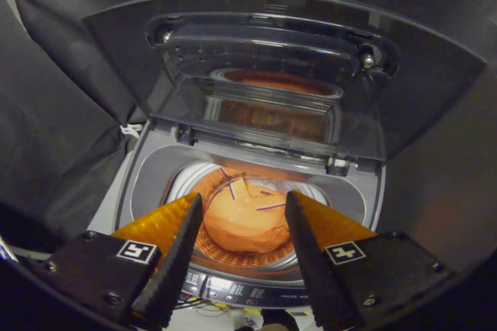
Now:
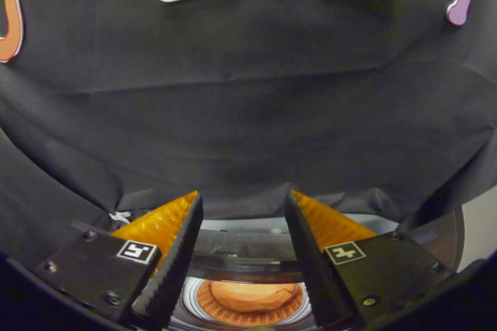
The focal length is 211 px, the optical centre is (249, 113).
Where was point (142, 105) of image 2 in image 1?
out of view
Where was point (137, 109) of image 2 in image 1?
out of view
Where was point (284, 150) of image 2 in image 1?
hidden
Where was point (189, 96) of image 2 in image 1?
out of view
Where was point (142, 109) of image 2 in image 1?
out of view
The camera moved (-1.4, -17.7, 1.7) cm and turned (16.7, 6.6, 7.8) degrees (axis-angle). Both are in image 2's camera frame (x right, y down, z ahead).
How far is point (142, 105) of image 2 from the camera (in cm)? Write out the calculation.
Same point in image 1: out of view, so can't triangulate
Estimated depth ≈ 42.2 cm
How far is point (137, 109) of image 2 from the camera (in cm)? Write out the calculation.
Same point in image 1: out of view, so can't triangulate
Estimated depth ≈ 43.0 cm
